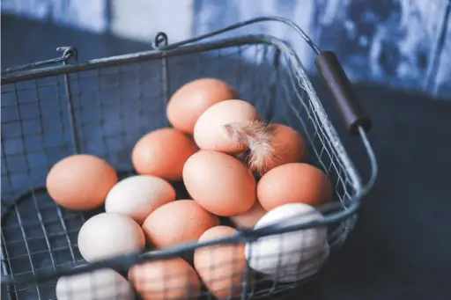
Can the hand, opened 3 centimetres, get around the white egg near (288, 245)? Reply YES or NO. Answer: NO.
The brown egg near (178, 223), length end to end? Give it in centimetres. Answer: It comes to about 5.4 centimetres.
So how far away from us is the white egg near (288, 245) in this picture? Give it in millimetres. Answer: 647 millimetres.
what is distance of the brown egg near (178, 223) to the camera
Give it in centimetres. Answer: That's 69.5 centimetres.
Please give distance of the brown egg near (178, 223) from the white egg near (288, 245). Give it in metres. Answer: Approximately 0.092 metres.
